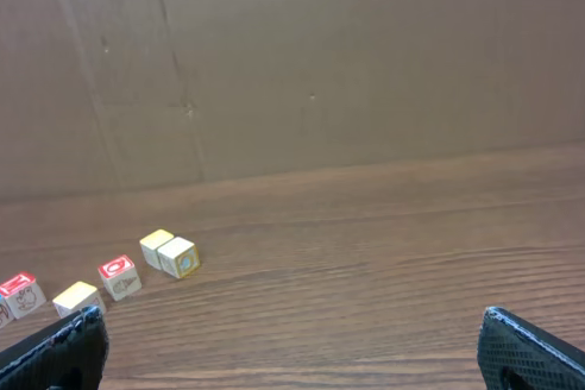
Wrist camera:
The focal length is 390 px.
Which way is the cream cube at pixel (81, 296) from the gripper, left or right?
left
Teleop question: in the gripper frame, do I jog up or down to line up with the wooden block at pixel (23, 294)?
down
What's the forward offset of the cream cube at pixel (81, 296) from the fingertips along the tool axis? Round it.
21 cm
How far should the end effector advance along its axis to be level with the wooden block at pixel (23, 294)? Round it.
24 cm
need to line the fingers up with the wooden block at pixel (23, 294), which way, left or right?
left
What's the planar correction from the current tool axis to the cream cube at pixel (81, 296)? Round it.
20 cm left and 18 cm down
